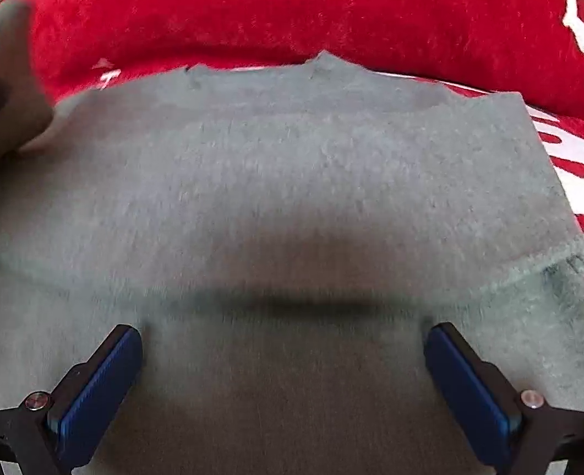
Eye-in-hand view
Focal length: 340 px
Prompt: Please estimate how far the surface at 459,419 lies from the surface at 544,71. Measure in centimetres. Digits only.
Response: 31.8

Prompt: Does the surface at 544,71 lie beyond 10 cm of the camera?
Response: yes

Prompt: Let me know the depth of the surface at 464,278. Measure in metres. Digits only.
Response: 0.122

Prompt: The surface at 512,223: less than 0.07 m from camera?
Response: no

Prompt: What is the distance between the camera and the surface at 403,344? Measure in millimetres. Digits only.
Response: 111

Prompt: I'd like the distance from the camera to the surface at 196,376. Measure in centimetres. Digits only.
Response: 10.6

